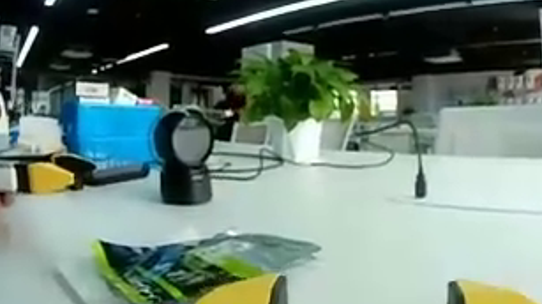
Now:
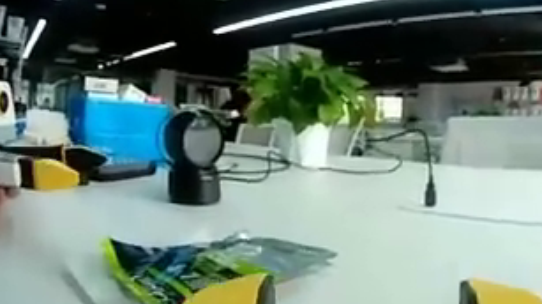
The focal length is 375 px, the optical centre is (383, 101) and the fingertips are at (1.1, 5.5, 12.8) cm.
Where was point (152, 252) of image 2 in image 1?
[141, 251]
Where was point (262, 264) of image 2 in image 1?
[249, 259]
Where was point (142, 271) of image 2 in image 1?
[130, 270]
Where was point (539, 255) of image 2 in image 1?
[530, 244]
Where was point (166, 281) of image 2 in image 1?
[153, 279]
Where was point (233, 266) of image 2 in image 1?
[220, 262]
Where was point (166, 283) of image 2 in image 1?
[153, 281]
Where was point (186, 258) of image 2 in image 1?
[174, 256]
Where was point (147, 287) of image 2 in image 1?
[134, 285]
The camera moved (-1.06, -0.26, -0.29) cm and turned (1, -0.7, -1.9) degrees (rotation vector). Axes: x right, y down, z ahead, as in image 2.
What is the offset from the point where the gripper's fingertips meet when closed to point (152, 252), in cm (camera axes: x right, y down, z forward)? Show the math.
Same point in image 1: (141, 251)
Lens distortion: too large to triangulate
Estimated depth ≈ 23.9 cm
Right of the camera ≈ -18.3 cm
Down from the camera ≈ 11.9 cm
From the fingertips = (right, down, depth) - fingertips = (-18.3, 11.9, 23.9) - (1.1, 5.5, 12.8) = (-19.4, 6.4, 11.1) cm
Would closing now pinch that exact spot? no
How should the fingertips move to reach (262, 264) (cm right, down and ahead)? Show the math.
Same point in image 1: (249, 259)
Lens distortion: too large to triangulate
Estimated depth ≈ 25.8 cm
Right of the camera ≈ -9.3 cm
Down from the camera ≈ 12.5 cm
From the fingertips = (right, down, depth) - fingertips = (-9.3, 12.5, 25.8) - (1.1, 5.5, 12.8) = (-10.4, 7.0, 13.0) cm
Would closing now pinch that exact spot? no
